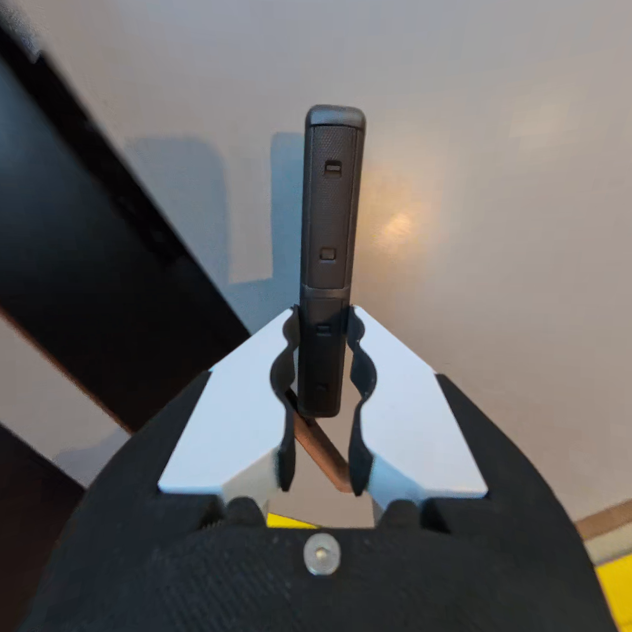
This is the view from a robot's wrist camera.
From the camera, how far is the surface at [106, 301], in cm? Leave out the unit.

18.8

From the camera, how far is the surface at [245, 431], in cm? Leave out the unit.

7.4

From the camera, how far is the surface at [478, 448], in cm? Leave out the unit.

6.8

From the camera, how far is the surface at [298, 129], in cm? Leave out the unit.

16.5

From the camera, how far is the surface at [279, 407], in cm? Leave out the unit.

8.0

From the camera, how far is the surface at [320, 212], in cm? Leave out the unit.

12.2

